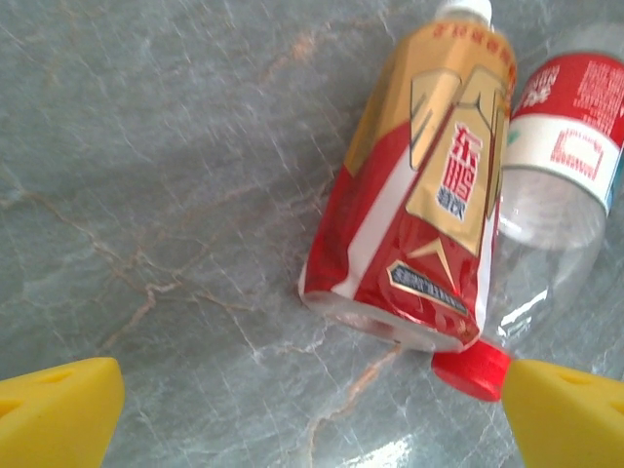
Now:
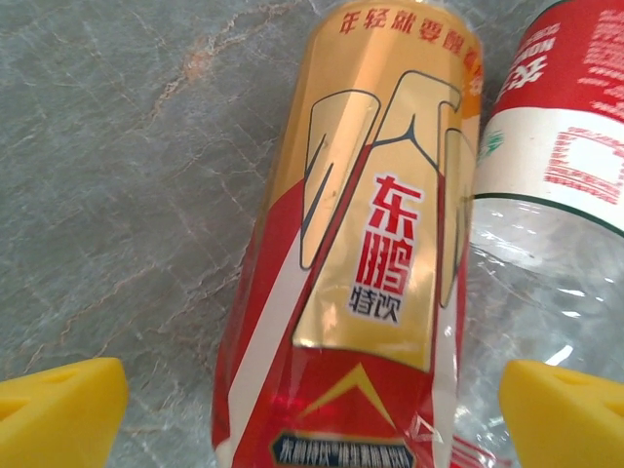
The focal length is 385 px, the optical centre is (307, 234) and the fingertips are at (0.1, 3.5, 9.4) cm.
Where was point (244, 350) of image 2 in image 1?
[367, 213]
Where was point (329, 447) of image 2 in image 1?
[422, 280]
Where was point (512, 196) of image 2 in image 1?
[527, 168]
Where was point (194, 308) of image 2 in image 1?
[283, 223]
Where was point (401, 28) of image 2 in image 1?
[475, 40]
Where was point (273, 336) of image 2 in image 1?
[391, 206]
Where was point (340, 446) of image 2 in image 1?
[428, 282]
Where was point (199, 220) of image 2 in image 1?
[292, 159]
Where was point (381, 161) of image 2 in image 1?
[460, 116]
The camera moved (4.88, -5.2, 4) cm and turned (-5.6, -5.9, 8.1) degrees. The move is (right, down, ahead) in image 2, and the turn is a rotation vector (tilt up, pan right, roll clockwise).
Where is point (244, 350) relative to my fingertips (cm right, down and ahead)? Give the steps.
Match in image 1: (367, 213)
Lens distortion: small
Without the rotation = (367, 213) rotated by (5.6, 5.9, -8.1) degrees = (403, 163)
Parallax in y = 163 − 350 = -187 px
Pixels from centre = 163 − 234 = -71 px
Depth = (focal length × move down − pixels from centre × move ahead) ÷ parallax = (385 × (-5.2) − (-71) × 4) ÷ (-187) = (-2002 − (-284)) ÷ (-187) = -1718 ÷ (-187) = 9.2 cm
Right of the camera = (x − centre x) × depth ÷ focal length = (244 − 307) × 9.2 ÷ 385 = -1.5 cm
Down from the camera = (y − centre y) × depth ÷ focal length = (350 − 234) × 9.2 ÷ 385 = 2.8 cm
From the fingertips = (right, down, depth) − fingertips = (-1.5, 2.8, 9.2) − (0.1, 3.5, 9.4) = (-1.6, -0.7, -0.2) cm
Would closing now pinch that exact spot? yes
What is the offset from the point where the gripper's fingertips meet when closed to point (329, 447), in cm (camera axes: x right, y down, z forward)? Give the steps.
Match in image 1: (422, 280)
Lens distortion: small
Without the rotation = (422, 280) rotated by (5.6, 5.9, -8.1) degrees = (469, 223)
Parallax in y = 223 − 447 = -224 px
Pixels from centre = 223 − 234 = -11 px
Depth = (focal length × move down − pixels from centre × move ahead) ÷ parallax = (385 × (-5.2) − (-11) × 4) ÷ (-224) = (-2002 − (-44)) ÷ (-224) = -1958 ÷ (-224) = 8.7 cm
Right of the camera = (x − centre x) × depth ÷ focal length = (329 − 307) × 8.7 ÷ 385 = 0.5 cm
Down from the camera = (y − centre y) × depth ÷ focal length = (447 − 234) × 8.7 ÷ 385 = 4.8 cm
From the fingertips = (right, down, depth) − fingertips = (0.5, 4.8, 8.7) − (0.1, 3.5, 9.4) = (0.4, 1.3, -0.7) cm
Would closing now pinch that exact spot? maybe
